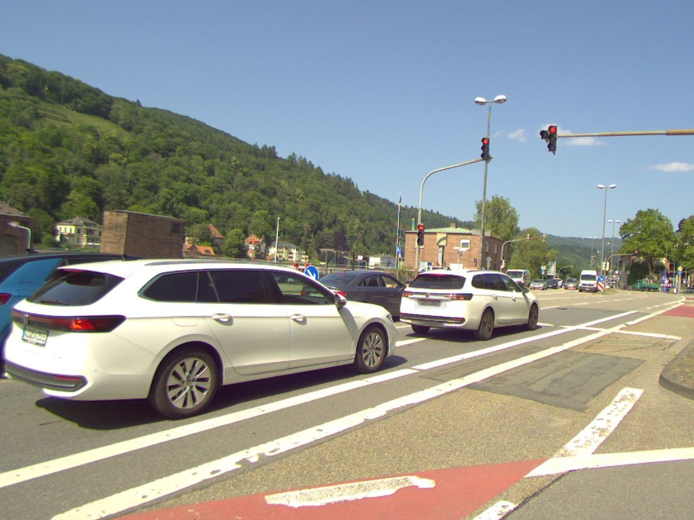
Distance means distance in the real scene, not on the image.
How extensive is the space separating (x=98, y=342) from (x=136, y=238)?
83.4 meters

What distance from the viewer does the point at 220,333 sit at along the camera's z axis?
524 cm

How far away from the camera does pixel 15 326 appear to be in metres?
4.84

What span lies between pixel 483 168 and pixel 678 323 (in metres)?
13.8

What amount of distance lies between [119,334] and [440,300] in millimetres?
6930

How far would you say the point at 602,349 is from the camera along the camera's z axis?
922 cm

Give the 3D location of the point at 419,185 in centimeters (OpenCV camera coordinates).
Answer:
(305, -302, 2115)

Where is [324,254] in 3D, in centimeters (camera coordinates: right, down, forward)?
(-159, -40, 3701)

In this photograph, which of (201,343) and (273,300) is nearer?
(201,343)

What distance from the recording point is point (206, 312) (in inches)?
204

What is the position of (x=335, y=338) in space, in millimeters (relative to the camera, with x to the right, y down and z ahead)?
(-134, 969, 6539)

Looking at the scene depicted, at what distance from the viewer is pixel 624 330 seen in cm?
1255

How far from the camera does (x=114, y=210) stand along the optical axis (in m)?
79.8

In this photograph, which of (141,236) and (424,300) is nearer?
(424,300)

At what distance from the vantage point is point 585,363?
25.1 feet

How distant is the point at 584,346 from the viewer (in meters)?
9.59

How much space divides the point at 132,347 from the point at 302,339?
2.03 m

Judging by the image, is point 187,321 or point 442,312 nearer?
point 187,321

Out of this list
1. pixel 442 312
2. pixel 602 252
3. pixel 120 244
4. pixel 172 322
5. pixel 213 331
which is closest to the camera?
pixel 172 322

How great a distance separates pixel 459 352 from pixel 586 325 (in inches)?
256

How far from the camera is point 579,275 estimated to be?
5870 cm

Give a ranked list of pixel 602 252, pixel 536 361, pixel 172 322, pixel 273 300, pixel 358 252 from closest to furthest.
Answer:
pixel 172 322, pixel 273 300, pixel 536 361, pixel 358 252, pixel 602 252

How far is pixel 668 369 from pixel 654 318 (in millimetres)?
10758
